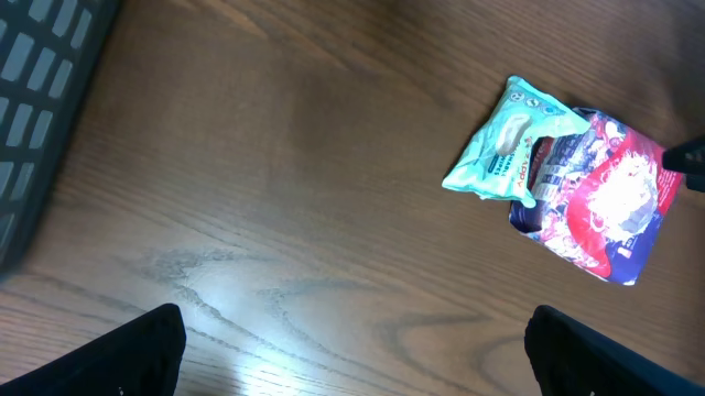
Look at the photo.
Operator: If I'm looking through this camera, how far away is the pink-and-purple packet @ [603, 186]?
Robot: 30.9cm
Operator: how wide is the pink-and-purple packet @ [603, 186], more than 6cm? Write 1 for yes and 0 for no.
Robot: 1
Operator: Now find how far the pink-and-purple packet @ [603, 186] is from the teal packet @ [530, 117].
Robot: 8.7cm
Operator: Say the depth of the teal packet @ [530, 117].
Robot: 31.8cm
